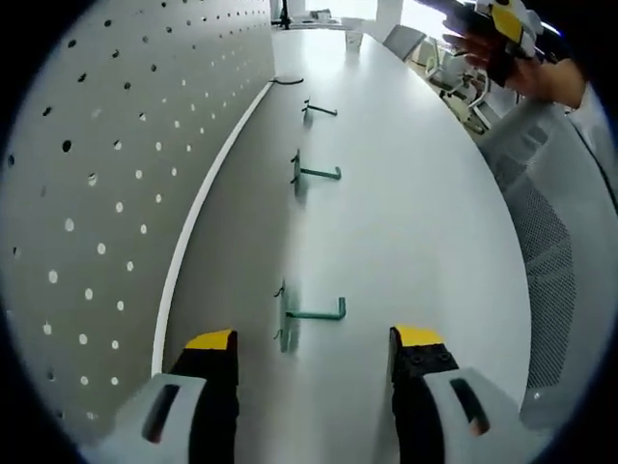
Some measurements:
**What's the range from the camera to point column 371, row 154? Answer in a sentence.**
The z-distance from the camera to point column 371, row 154 is 7.8 inches.

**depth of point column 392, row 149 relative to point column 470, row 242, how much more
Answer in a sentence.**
Seen from the camera, point column 392, row 149 lies further off than point column 470, row 242 by about 2.1 inches.

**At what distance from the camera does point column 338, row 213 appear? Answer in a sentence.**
Relative to the camera, point column 338, row 213 sits at a depth of 6.4 inches.

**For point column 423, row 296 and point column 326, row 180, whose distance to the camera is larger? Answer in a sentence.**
Of point column 423, row 296 and point column 326, row 180, the one farther from the camera is point column 326, row 180.

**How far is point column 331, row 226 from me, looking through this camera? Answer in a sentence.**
The z-distance from the camera to point column 331, row 226 is 6.2 inches.

